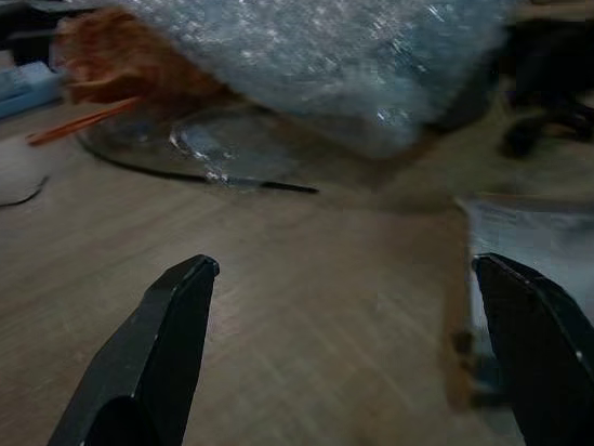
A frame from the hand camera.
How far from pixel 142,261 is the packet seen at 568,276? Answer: About 0.205 metres apart.
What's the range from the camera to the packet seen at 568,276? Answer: 0.191 metres.
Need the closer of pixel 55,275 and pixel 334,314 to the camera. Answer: Looks like pixel 334,314.
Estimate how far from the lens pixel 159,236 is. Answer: About 0.252 metres.
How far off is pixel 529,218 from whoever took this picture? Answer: 0.224 metres.
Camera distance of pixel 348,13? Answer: About 0.261 metres from the camera.
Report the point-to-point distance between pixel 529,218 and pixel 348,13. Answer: I get 0.154 metres.
